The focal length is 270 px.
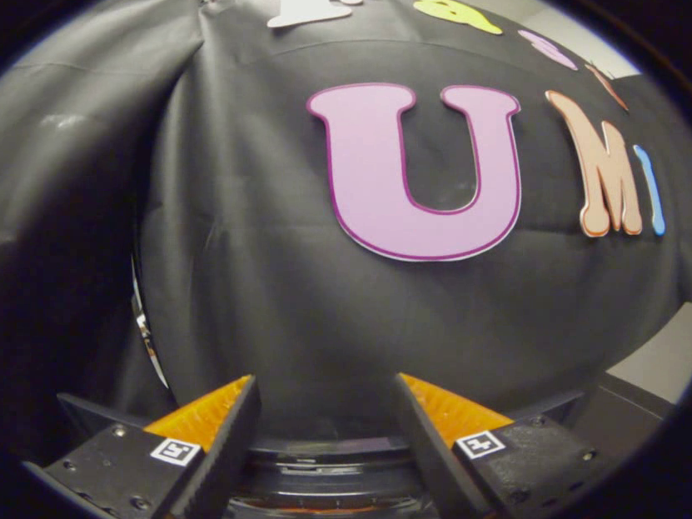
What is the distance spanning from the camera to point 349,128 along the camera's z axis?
0.331 meters

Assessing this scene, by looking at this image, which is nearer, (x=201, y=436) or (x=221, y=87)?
(x=201, y=436)

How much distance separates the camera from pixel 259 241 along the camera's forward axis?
342mm

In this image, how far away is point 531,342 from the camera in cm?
33.5

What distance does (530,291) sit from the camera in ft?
1.091

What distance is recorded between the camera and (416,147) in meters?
0.332

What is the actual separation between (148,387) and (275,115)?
486 millimetres

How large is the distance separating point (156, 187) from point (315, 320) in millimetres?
300

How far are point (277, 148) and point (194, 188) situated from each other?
13.1 centimetres

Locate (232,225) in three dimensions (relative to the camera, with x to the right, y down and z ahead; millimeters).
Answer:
(-149, -54, 339)

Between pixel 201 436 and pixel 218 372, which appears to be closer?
pixel 201 436

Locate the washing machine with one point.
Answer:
(324,451)

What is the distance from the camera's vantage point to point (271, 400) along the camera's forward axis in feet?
1.097

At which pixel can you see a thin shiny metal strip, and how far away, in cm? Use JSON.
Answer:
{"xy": [145, 328], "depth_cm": 29.6}

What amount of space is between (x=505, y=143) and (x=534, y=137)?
0.302 ft

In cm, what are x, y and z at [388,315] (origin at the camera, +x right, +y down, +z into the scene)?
(5.5, 8.1, 33.9)

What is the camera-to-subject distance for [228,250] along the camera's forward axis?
33.8 cm

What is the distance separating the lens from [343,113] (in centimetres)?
33.0
